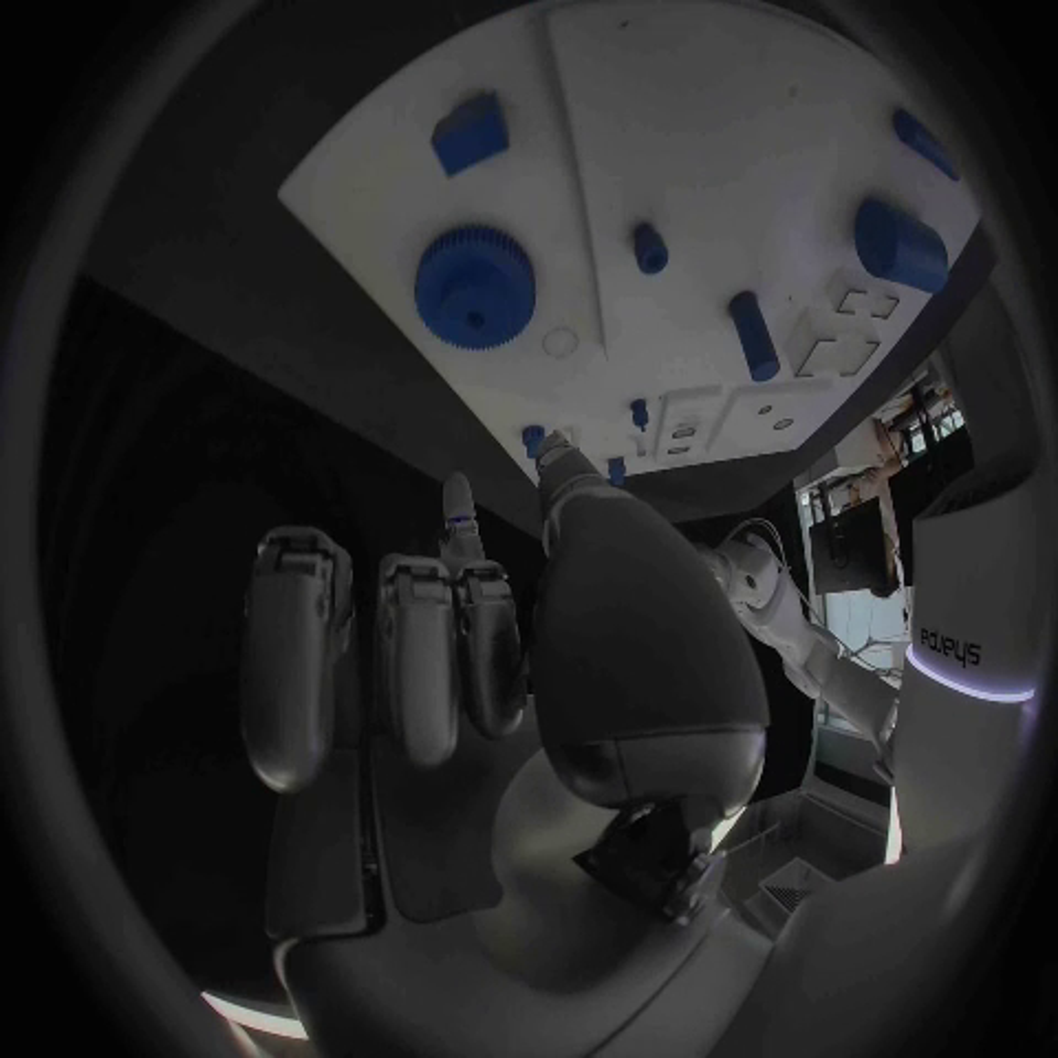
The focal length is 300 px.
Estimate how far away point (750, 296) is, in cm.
11.0
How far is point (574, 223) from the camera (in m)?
0.104
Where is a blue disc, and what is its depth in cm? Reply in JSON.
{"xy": [474, 287], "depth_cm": 11.2}
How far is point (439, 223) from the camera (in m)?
0.100
